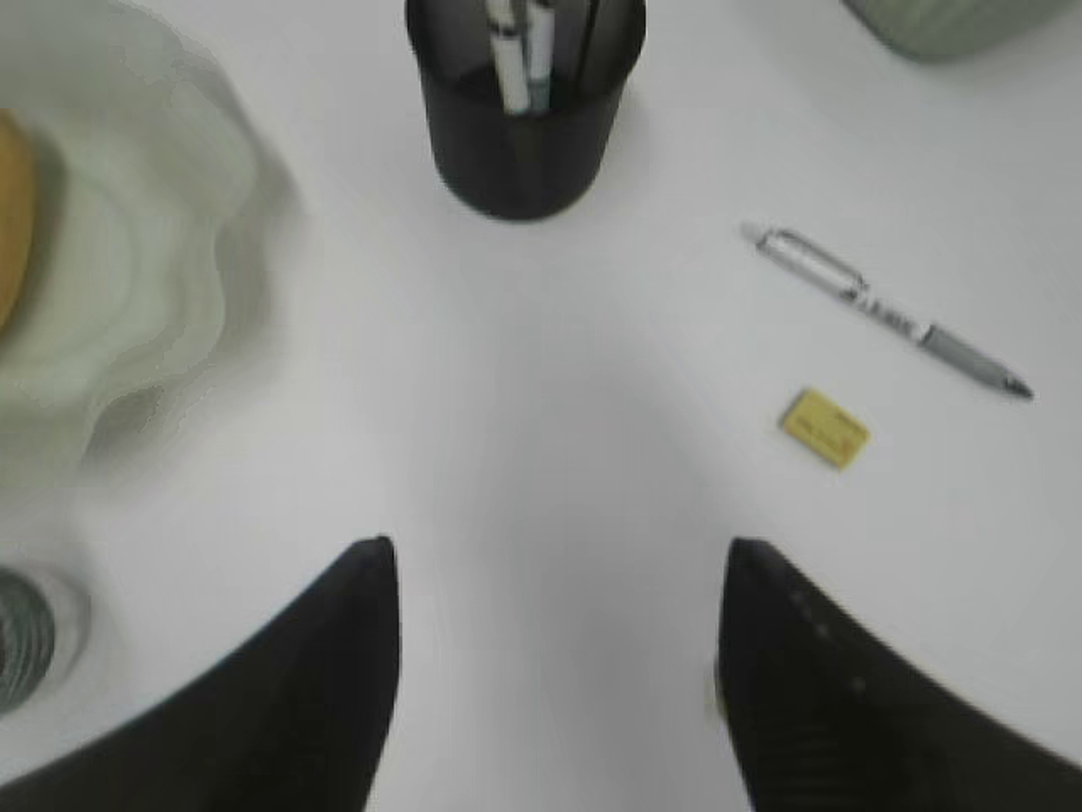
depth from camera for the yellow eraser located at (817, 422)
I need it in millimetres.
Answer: 352 mm
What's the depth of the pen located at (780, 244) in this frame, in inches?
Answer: 14.5 in
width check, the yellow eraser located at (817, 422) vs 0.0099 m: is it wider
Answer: Yes
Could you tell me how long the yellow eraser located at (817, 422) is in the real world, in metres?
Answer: 0.032 m
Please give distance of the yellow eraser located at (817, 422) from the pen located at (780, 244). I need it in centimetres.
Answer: 8.0 cm
